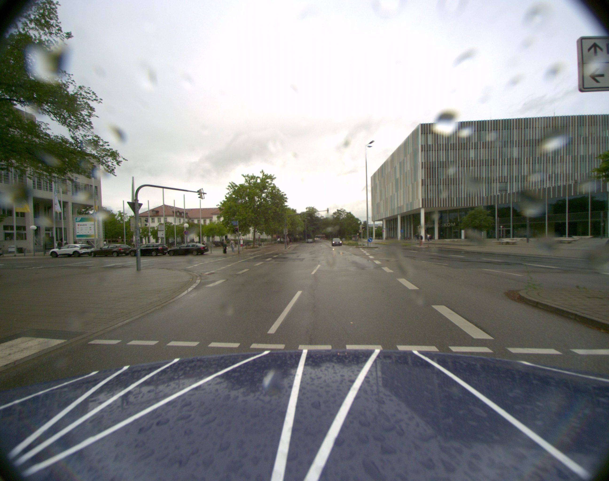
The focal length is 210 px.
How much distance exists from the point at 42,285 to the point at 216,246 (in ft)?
131

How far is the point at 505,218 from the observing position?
47.4 m

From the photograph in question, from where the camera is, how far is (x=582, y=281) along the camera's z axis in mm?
6780

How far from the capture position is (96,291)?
292 inches

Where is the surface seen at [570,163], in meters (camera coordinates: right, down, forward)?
(60.80, -18.28, 49.13)

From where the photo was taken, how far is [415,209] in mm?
54823

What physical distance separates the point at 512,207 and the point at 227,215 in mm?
58337

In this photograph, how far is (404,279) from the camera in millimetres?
7924

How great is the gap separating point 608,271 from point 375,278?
528 centimetres

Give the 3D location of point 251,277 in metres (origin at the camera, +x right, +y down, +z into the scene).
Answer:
(-2.50, 1.60, 9.93)

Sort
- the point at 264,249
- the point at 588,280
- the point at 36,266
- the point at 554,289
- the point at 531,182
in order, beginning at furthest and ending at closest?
1. the point at 531,182
2. the point at 264,249
3. the point at 36,266
4. the point at 588,280
5. the point at 554,289

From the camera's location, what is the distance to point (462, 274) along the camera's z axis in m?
8.27

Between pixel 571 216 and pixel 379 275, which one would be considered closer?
pixel 379 275

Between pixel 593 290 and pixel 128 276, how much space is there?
17560 mm

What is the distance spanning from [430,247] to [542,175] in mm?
45821

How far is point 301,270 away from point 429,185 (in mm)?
51527

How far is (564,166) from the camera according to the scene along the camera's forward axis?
49187 mm

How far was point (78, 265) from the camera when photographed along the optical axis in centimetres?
1710

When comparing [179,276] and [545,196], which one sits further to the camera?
[545,196]

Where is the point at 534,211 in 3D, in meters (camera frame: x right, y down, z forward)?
(46.47, -6.48, 43.42)

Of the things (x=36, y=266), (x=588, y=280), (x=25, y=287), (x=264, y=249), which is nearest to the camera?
(x=588, y=280)

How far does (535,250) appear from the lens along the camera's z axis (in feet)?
64.1

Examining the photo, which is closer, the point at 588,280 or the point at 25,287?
the point at 588,280
